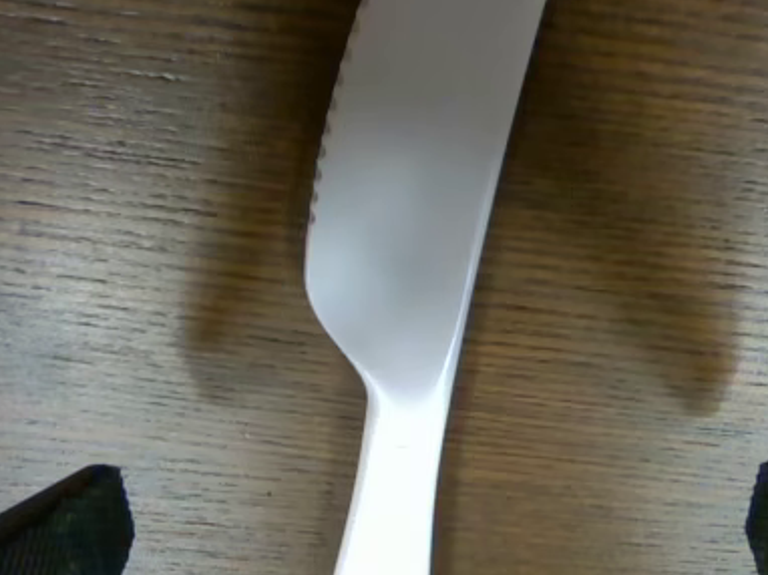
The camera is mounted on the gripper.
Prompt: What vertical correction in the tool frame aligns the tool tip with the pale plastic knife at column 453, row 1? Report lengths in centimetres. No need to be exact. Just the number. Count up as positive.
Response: 7

